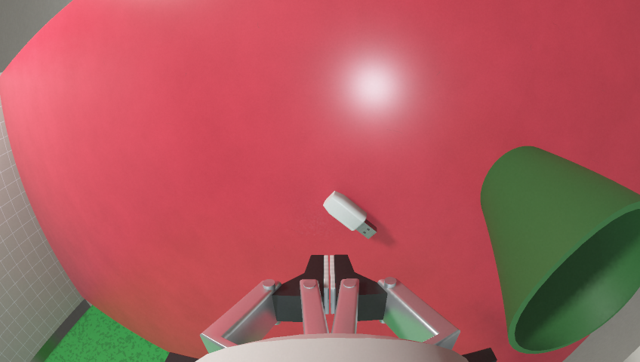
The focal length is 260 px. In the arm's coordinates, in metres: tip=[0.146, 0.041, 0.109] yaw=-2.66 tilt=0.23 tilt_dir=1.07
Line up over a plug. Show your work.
Plug: pixel (349, 214)
Going straight down, the gripper lands at: (344, 209)
Offset right in the image ~ 0.003 m
Offset up in the image ~ -0.004 m
Image right, in the arm's axes = (cos(yaw), sin(yaw)) = (cos(-2.66), sin(-2.66)) = (-0.886, -0.463)
Image up, in the arm's axes = (-sin(yaw), cos(yaw)) = (0.463, -0.886)
Move = offset right * image right + offset up * image up = 0.003 * (-0.886, -0.463) + (-0.004) * (0.463, -0.886) = (-0.005, 0.002) m
Goal = tip + move = (0.146, 0.041) + (-0.005, 0.002) = (0.141, 0.043) m
Distance to move = sqrt((-0.005)**2 + 0.002**2) = 0.005 m
Lined up already (within 0.02 m)? 0.005 < 0.02, so yes
